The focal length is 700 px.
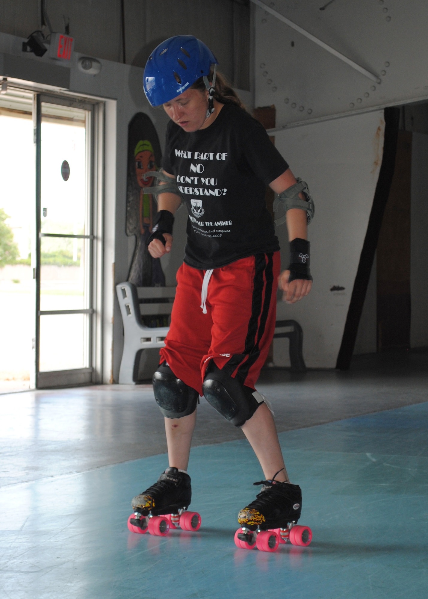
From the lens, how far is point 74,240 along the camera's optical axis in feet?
21.3

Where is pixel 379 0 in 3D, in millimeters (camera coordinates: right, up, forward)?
(1591, 2868, 6719)

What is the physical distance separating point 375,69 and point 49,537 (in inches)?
230

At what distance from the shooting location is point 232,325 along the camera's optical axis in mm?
2174

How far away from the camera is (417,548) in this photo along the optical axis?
2.10 metres

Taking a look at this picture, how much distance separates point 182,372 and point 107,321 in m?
4.42

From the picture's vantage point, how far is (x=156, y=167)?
6.80 m

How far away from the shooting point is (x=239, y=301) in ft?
7.23

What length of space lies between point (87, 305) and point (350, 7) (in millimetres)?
3923

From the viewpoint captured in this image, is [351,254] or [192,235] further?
[351,254]

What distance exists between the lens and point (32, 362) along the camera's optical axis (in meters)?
6.15

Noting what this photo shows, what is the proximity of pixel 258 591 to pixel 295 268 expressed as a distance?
91 cm

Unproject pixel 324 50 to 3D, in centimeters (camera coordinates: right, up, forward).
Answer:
(116, 261, 733)

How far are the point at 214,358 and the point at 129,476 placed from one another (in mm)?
1050

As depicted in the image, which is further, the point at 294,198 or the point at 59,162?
the point at 59,162

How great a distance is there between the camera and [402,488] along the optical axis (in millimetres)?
2799

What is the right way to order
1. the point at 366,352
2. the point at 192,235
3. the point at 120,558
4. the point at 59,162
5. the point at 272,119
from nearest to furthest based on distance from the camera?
the point at 120,558
the point at 192,235
the point at 59,162
the point at 272,119
the point at 366,352

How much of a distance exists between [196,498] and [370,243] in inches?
195

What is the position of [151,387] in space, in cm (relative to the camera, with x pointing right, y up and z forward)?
(-54, -77, 609)

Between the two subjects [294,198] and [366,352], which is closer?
[294,198]

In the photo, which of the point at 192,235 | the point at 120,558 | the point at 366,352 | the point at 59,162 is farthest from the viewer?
the point at 366,352

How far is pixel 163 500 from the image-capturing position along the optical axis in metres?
2.23

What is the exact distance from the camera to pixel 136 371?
6496 mm
